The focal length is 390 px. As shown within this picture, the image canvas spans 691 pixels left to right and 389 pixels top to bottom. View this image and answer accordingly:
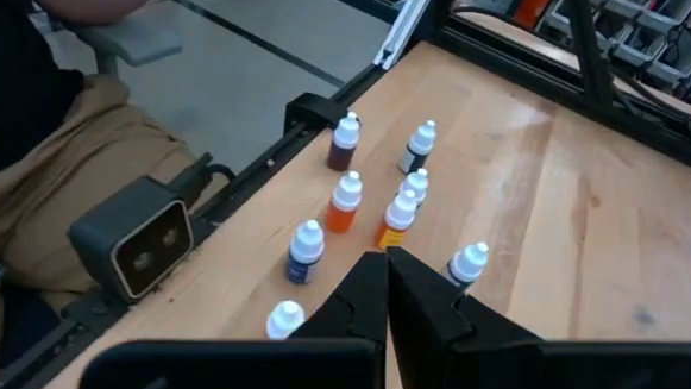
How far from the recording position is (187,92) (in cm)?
155.0

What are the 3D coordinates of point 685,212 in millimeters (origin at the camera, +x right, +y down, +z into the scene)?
(330, 17, 369)

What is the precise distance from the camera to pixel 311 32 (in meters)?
2.119

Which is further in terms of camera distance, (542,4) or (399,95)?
(542,4)

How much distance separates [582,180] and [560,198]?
0.152 feet

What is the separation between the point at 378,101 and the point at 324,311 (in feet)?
1.089

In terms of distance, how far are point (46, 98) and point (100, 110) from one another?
6.2cm

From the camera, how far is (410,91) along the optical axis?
0.405 m

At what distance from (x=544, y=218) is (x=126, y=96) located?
1.903ft

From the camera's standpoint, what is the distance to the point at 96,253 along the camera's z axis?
16.7cm

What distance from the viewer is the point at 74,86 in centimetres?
54.1

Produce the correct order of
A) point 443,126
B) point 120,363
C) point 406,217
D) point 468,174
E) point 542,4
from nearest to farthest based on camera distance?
1. point 120,363
2. point 406,217
3. point 468,174
4. point 443,126
5. point 542,4

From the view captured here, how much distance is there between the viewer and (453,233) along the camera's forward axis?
28.5 centimetres

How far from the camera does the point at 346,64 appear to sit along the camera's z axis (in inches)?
77.53

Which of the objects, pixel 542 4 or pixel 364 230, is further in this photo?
pixel 542 4

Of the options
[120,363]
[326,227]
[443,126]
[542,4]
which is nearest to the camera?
[120,363]

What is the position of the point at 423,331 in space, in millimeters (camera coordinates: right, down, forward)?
(14, 25, 70)

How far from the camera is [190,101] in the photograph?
1517 millimetres

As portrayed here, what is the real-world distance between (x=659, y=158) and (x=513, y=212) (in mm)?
247

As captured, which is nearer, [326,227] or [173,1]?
[326,227]

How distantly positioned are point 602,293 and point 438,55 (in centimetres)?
32.1

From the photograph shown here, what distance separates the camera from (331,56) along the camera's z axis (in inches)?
78.37

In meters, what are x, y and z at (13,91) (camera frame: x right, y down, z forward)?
(-0.381, -0.119, 0.442)
